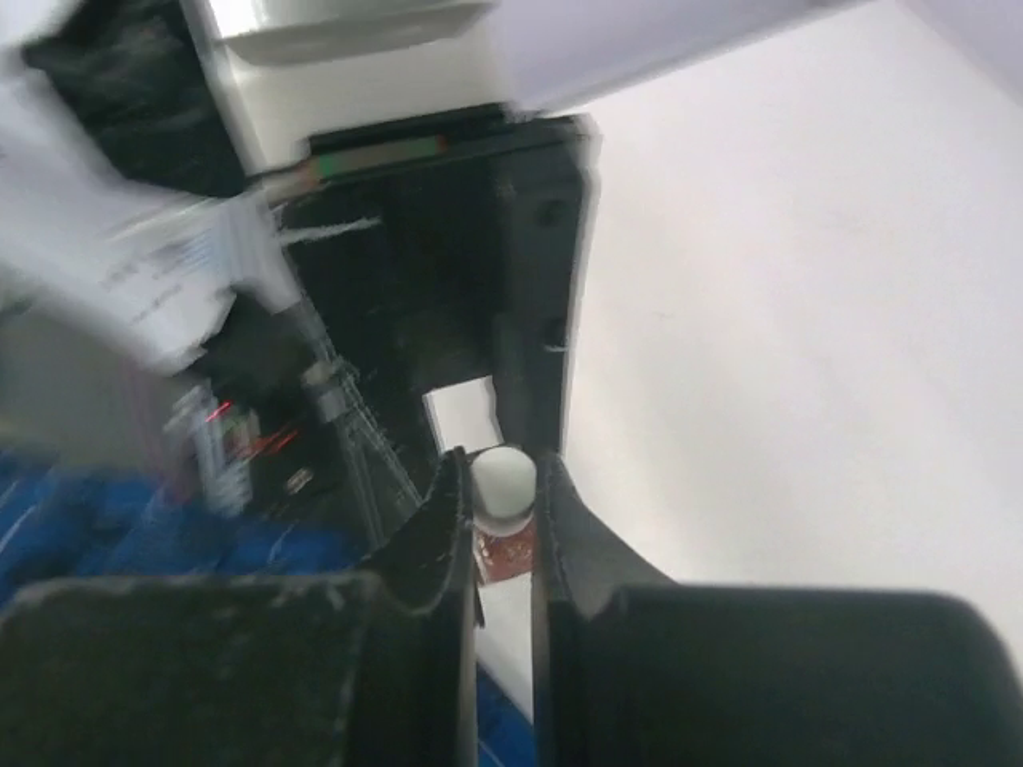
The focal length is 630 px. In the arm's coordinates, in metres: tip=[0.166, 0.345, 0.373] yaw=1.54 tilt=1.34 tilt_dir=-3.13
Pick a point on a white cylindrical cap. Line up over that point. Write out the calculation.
White cylindrical cap: pixel (502, 470)
Going straight down, the gripper lands at: (581, 621)
Offset right in the picture ~ 0.001 m
Offset up in the picture ~ -0.007 m, after correcting for the viewing angle (in raw pixels, the point is above the landing spot)
Picture right, in the arm's axes = (cos(yaw), sin(yaw)) = (cos(1.54), sin(1.54)) = (0.031, 1.000)
Picture up, in the arm's axes = (-sin(yaw), cos(yaw)) = (-1.000, 0.031)
Move = offset right * picture right + offset up * picture up = 0.001 * (0.031, 1.000) + (-0.007) * (-1.000, 0.031) = (0.007, 0.001) m
New position = tip + move = (0.166, 0.345) + (0.007, 0.001) = (0.173, 0.346) m
Length of the move = sqrt(0.007**2 + 0.001**2) = 0.007 m
Already lined up (within 0.02 m)? 0.007 < 0.02, so yes
